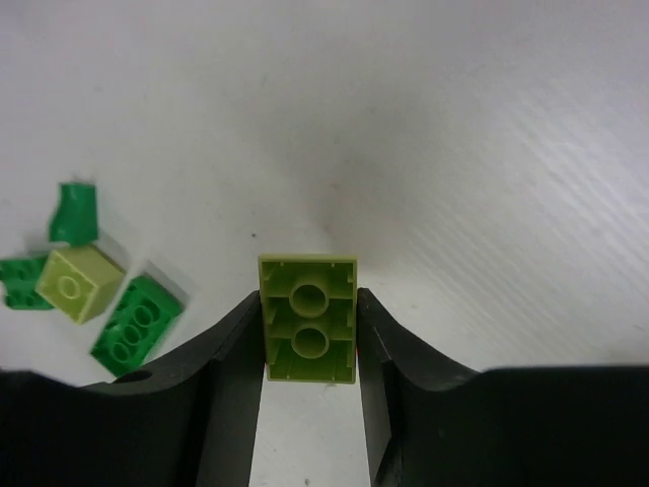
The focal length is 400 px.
Prompt: Depth ordering question: the spot at (534, 163) in front of the spot at (431, 369) relative to the camera? (Y/N)
Response: N

Prompt: Not the pixel distance, the real one: how far is the spot at (269, 35) from the spot at (480, 472)? Answer in centimetres. A rough figure will do.
Response: 19 centimeters

Prompt: Who's closer to the camera, the spot at (269, 35) or the spot at (480, 472)?
Response: the spot at (480, 472)

Prompt: Need the farther of the spot at (73, 16) and the spot at (244, 344) from the camera.
Response: the spot at (73, 16)

